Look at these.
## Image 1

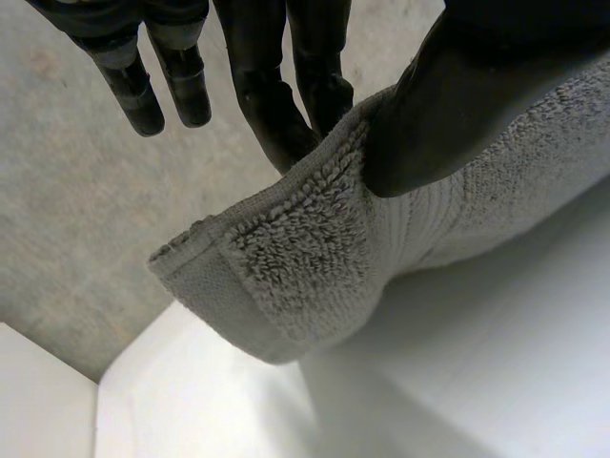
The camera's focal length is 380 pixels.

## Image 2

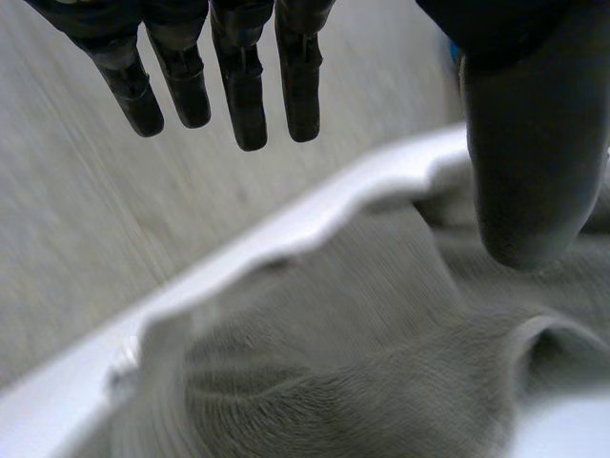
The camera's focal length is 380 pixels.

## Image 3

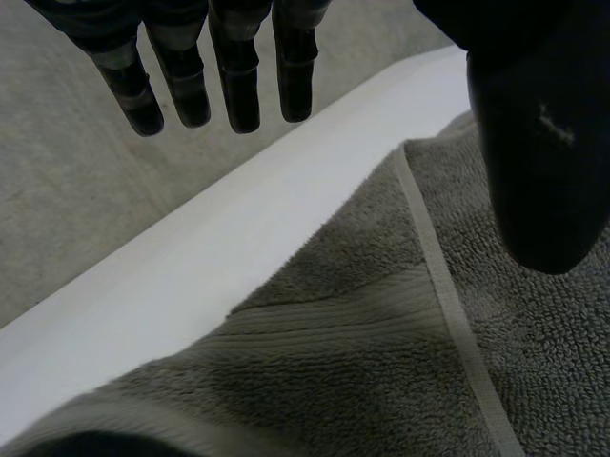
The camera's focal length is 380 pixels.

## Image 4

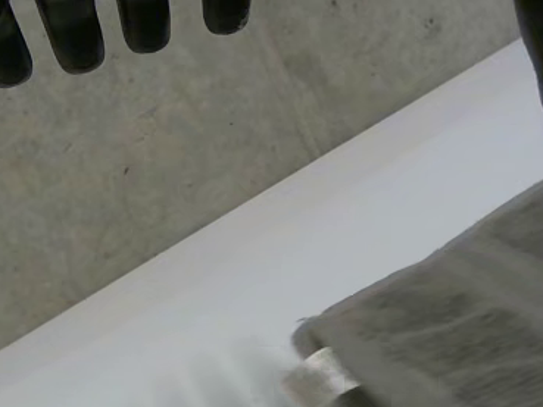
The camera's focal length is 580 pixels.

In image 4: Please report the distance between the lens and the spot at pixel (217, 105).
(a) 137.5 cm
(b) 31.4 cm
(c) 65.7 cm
(c) 65.7 cm
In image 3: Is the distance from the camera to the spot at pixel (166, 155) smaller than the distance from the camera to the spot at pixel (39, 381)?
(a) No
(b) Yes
(a) No
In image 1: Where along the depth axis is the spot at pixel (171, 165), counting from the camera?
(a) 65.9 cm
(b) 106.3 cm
(a) 65.9 cm
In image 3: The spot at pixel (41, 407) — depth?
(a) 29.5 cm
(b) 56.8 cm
(a) 29.5 cm
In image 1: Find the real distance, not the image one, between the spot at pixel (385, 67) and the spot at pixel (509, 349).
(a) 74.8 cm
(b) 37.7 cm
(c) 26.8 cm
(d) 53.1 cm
(a) 74.8 cm
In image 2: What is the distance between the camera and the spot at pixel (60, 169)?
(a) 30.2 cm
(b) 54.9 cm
(b) 54.9 cm
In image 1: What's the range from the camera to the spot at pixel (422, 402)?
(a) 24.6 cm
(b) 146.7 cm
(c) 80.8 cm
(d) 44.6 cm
(a) 24.6 cm
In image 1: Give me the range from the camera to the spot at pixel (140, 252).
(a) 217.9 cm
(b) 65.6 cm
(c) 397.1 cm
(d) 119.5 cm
(b) 65.6 cm
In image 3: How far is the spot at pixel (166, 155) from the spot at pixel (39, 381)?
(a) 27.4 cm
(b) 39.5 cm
(b) 39.5 cm
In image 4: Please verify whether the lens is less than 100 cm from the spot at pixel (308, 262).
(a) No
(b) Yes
(b) Yes
